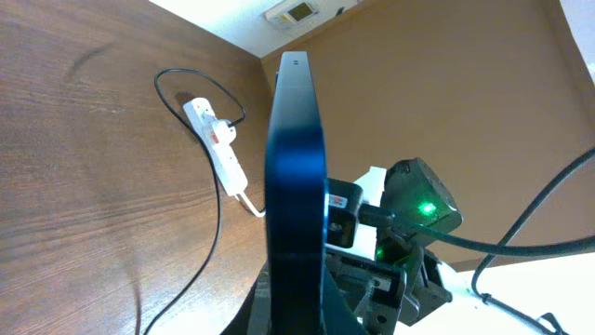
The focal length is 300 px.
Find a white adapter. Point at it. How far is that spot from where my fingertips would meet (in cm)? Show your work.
Where the fingertips would meet: at (295, 275), depth ≈ 9.5 cm
White adapter: at (218, 134), depth ≈ 56.8 cm
Ahead = object depth - fingertip depth = 56.8 - 9.5 = 47.3 cm
Right of the fingertips ≈ -15.0 cm
Down from the fingertips ≈ -9.7 cm
Total distance = √(ahead² + right² + down²) = √(47.3² + (-15.0)² + (-9.7)²) = 50.6 cm
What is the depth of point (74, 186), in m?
0.356
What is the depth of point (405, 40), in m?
0.845
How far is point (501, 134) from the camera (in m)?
0.775
